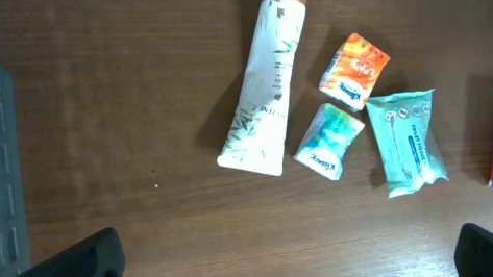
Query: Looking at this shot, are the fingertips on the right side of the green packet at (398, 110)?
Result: Nope.
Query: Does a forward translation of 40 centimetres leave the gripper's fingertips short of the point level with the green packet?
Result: Nope.
